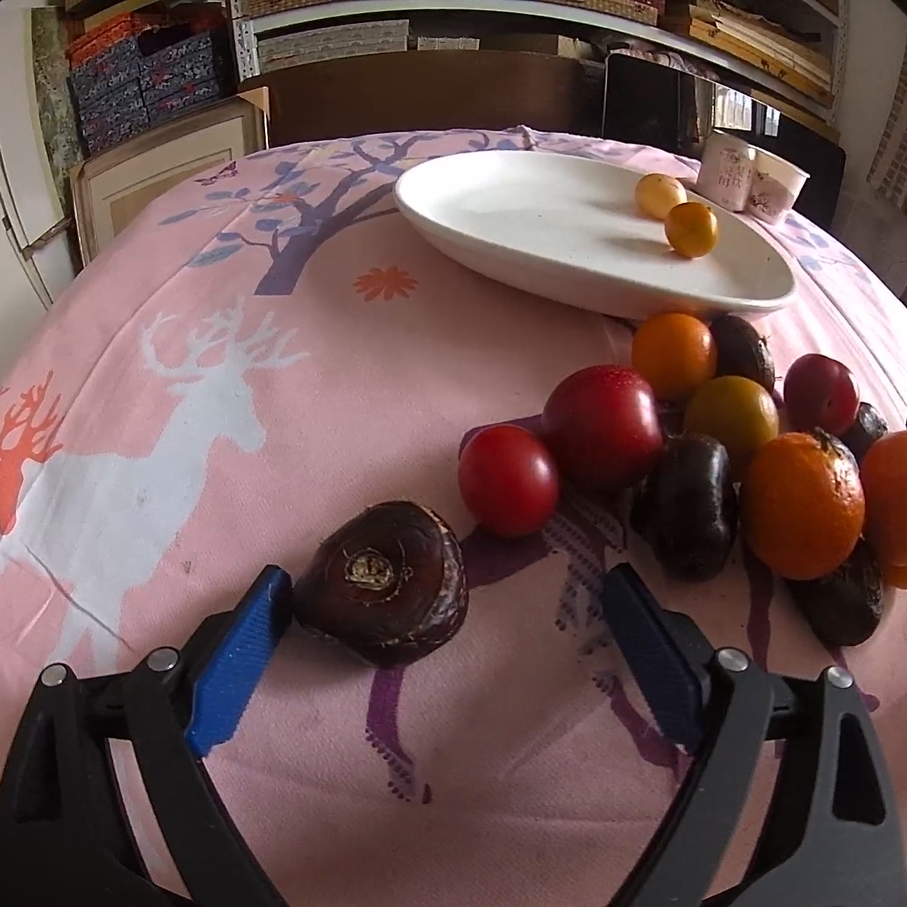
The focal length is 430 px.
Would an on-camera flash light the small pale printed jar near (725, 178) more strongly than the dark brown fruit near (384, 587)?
no
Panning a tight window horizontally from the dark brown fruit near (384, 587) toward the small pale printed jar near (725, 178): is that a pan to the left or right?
right
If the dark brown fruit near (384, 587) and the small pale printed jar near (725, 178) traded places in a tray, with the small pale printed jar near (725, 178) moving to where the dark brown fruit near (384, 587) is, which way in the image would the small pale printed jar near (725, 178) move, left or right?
left
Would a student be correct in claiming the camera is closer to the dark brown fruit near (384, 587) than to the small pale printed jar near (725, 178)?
yes
